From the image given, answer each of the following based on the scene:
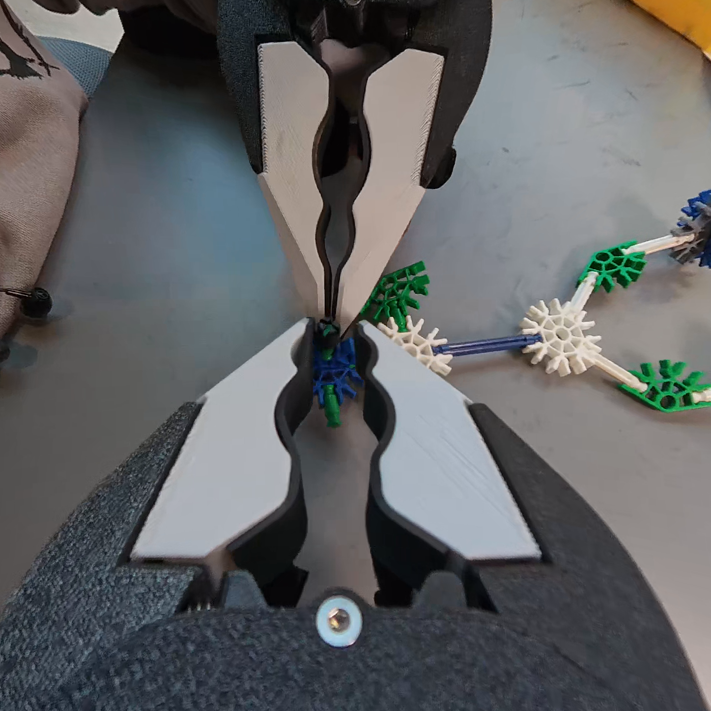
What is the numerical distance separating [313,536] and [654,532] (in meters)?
0.142

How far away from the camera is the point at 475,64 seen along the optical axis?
13.6cm

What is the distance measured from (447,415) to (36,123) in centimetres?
26.0

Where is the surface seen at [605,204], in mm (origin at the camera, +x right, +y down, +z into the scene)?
(142, -85, 238)

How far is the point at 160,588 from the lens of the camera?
5.6 centimetres

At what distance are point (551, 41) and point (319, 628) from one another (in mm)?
380

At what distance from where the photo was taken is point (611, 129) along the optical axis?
0.860 feet

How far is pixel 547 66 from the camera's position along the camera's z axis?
0.928 feet

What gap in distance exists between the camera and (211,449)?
81 millimetres

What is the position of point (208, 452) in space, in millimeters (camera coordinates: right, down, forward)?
(-31, 20, 80)

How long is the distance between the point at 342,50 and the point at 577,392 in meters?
0.180

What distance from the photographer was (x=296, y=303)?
20.1 cm

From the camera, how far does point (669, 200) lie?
24.1cm

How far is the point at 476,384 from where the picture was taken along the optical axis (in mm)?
190

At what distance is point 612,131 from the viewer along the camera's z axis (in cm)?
26.2

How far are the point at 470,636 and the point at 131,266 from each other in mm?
219

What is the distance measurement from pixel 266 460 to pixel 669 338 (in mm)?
217

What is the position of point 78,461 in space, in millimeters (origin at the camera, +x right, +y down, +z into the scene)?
(-121, 47, 165)
